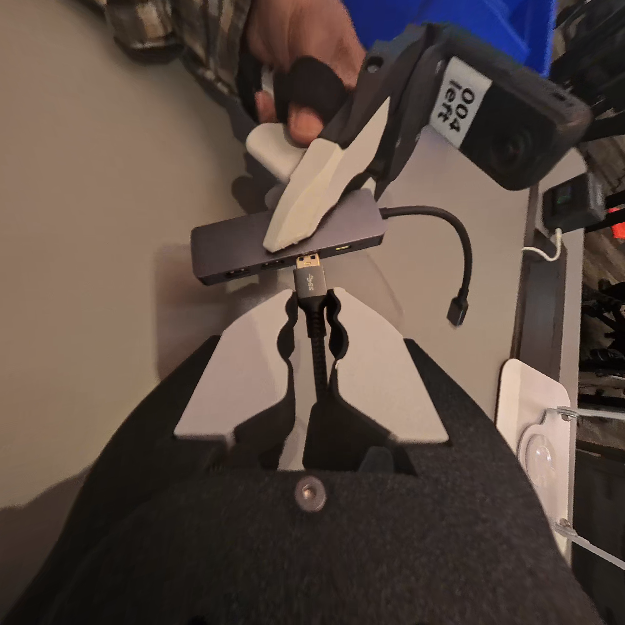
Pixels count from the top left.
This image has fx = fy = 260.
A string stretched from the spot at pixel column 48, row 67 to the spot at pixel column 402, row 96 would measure 23.5 cm.
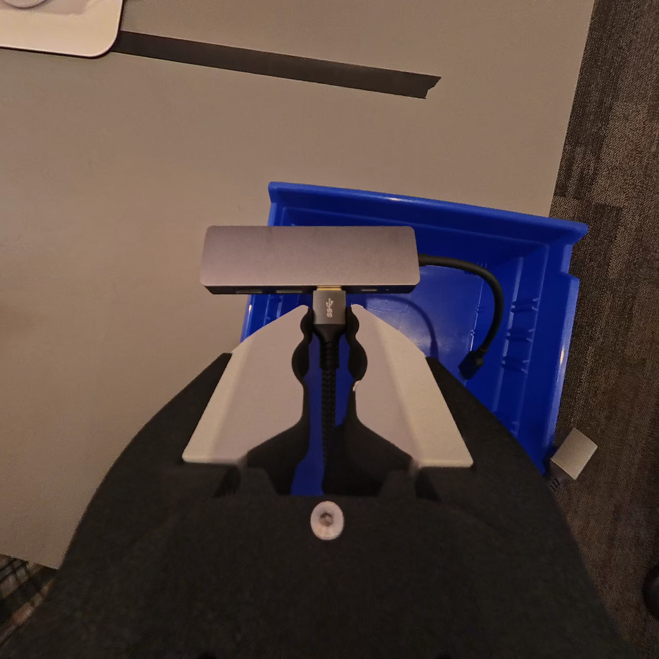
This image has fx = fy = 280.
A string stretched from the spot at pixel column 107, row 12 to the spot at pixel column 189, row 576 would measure 51.3 cm.
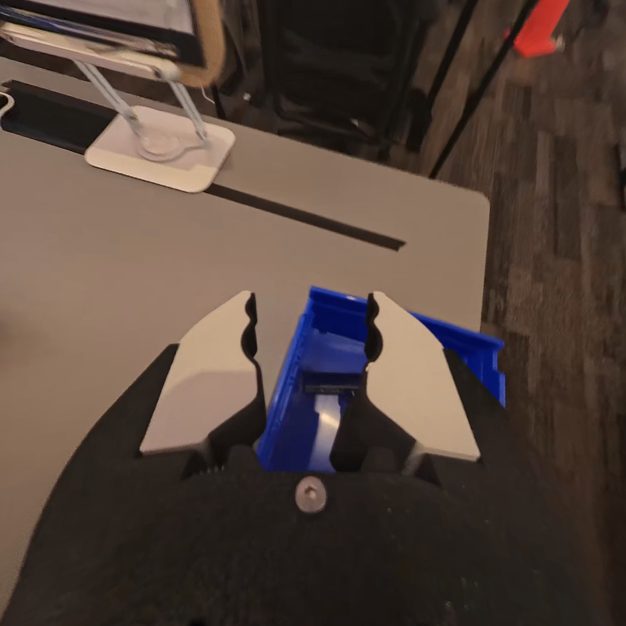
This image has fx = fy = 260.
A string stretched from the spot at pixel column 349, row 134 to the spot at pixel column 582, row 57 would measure 252.8 cm.
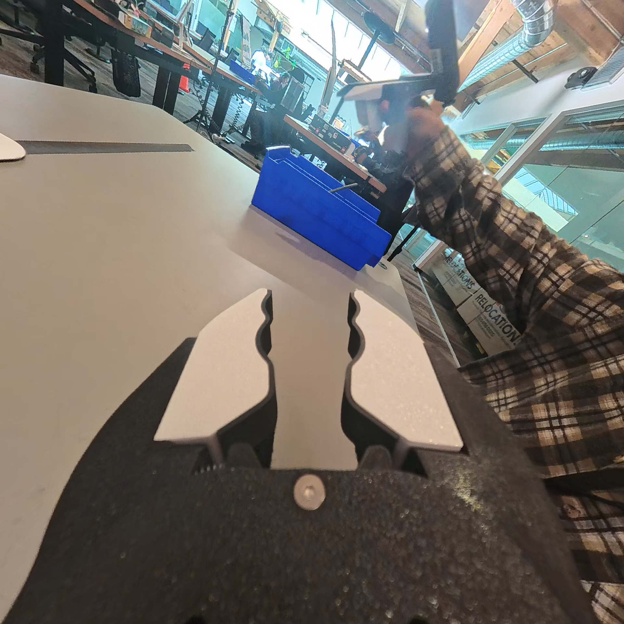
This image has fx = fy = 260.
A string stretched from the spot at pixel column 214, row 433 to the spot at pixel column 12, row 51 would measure 388.8 cm.
